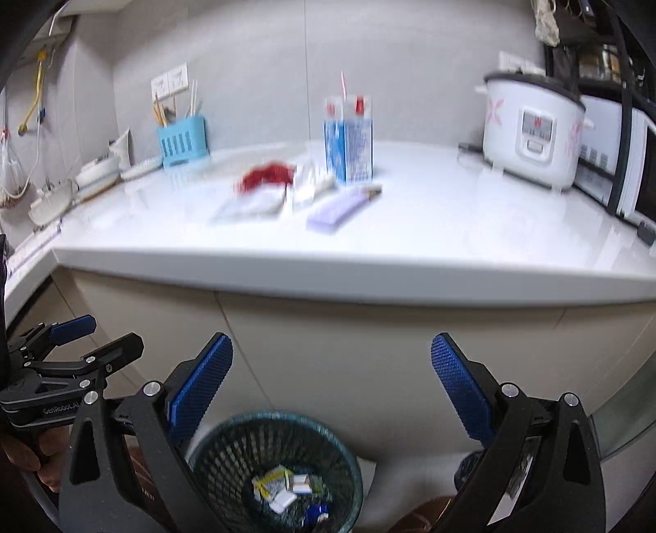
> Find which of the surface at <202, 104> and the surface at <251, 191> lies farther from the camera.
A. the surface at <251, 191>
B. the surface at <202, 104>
B. the surface at <202, 104>
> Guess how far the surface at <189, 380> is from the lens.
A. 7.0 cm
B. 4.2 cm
A. 7.0 cm
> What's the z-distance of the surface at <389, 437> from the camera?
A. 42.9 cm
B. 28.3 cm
A. 42.9 cm
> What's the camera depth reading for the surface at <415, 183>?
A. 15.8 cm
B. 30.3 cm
B. 30.3 cm
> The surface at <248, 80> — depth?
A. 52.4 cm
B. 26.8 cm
A. 52.4 cm
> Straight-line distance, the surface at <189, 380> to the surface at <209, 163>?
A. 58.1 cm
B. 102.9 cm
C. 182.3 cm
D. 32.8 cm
A. 58.1 cm
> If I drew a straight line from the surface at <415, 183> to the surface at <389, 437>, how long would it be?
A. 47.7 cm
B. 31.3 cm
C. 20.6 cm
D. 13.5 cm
A. 47.7 cm
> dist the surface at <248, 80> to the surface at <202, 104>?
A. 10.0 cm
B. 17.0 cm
B. 17.0 cm
